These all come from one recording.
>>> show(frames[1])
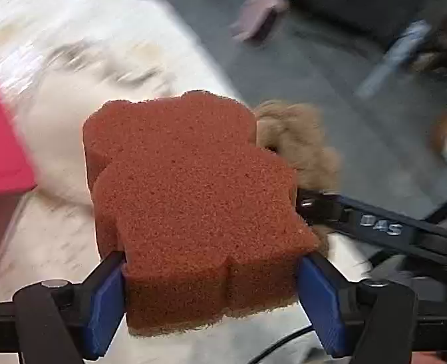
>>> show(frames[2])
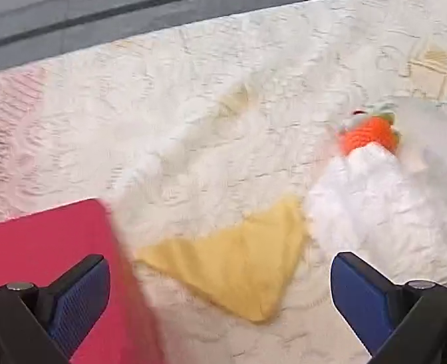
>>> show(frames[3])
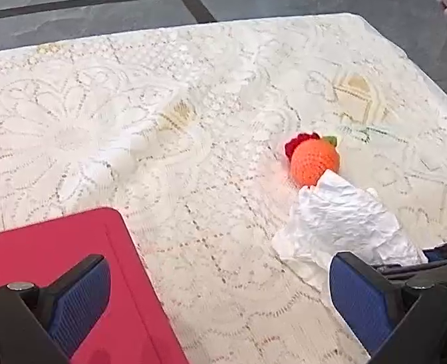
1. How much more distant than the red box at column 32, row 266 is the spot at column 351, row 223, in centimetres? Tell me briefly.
12.4 centimetres farther.
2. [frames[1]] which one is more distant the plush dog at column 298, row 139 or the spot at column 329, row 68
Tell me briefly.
That would be the spot at column 329, row 68.
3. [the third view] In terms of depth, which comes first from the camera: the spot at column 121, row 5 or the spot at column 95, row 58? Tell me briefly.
The spot at column 95, row 58, I think.
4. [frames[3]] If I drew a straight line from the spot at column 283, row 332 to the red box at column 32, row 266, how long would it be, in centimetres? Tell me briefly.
Roughly 18.8 centimetres.
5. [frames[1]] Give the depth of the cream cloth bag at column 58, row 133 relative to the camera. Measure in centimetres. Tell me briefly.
Roughly 37.1 centimetres.
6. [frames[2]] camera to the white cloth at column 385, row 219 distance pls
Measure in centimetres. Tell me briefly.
I'd say 31.9 centimetres.
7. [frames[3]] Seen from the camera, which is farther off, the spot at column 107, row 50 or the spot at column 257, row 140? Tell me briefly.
The spot at column 107, row 50 is more distant.
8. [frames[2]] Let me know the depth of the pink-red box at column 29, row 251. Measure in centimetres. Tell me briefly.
Somewhere near 22.8 centimetres.
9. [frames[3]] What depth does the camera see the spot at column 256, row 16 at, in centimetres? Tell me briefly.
Looks like 149.8 centimetres.
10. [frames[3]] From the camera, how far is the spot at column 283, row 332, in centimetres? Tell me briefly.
Approximately 33.3 centimetres.
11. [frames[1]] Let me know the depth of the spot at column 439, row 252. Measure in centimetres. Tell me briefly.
26.4 centimetres or so.
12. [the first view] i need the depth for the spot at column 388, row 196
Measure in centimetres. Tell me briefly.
Looks like 187.4 centimetres.
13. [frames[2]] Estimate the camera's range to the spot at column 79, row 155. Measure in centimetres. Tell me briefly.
44.5 centimetres or so.
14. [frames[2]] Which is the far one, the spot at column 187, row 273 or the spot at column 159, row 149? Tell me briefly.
Probably the spot at column 159, row 149.
